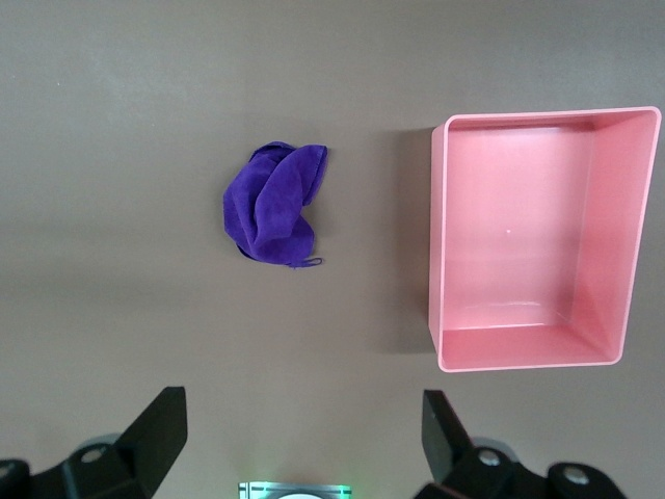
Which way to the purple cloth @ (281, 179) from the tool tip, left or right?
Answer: For the purple cloth @ (281, 179), it's left.
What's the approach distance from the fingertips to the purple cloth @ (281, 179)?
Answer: Estimated 0.353 m.
